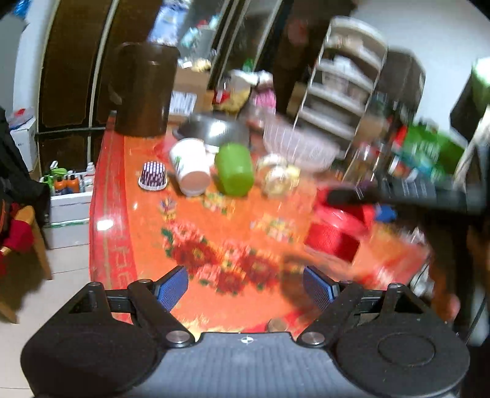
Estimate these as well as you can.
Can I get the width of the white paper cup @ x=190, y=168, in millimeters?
60mm.
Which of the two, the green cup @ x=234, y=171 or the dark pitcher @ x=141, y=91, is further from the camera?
The dark pitcher.
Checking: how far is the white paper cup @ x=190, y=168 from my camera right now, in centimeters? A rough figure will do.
33cm.
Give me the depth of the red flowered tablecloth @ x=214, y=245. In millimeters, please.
289mm.
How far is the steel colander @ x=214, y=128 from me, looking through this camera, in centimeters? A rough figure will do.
57cm.
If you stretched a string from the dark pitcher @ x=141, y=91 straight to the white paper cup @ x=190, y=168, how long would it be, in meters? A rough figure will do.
0.31m.
